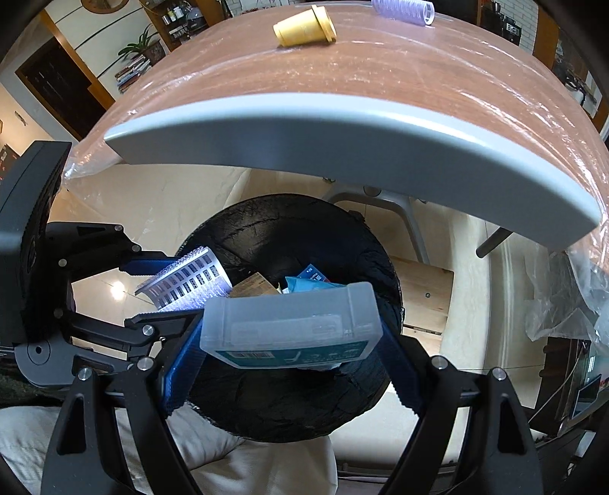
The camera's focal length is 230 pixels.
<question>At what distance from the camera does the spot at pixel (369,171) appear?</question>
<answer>8.4 centimetres</answer>
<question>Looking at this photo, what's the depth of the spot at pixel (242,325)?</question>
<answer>9.4 centimetres</answer>
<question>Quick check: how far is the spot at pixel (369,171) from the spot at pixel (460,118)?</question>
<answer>5.8 centimetres</answer>
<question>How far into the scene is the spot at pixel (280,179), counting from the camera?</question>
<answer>107.7 centimetres</answer>
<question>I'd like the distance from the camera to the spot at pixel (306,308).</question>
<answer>9.5 centimetres</answer>
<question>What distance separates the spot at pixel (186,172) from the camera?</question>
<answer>106.9 centimetres</answer>
